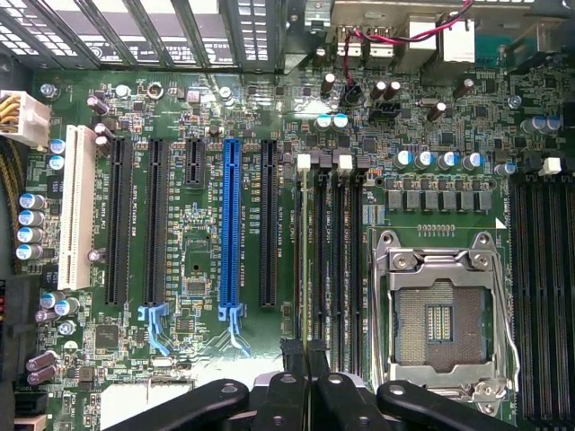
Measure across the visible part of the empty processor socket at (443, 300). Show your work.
Physical size: about 7.8 cm
Edge pixels: (443, 248), (445, 390)
Size in pixels = sqrt((445 - 443)^2 + (390 - 248)^2) = 142 px
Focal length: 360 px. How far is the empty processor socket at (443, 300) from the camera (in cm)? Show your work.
Distance from the camera = focal length * physical size / size in pixels = 360 * 7.8 / 142 = 19.8 cm
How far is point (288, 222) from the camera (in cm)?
20.1
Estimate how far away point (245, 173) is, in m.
0.20
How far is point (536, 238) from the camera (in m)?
0.20
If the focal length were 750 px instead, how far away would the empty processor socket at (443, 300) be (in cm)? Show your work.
Distance from the camera = focal length * physical size / size in pixels = 750 * 7.8 / 142 = 41.2 cm
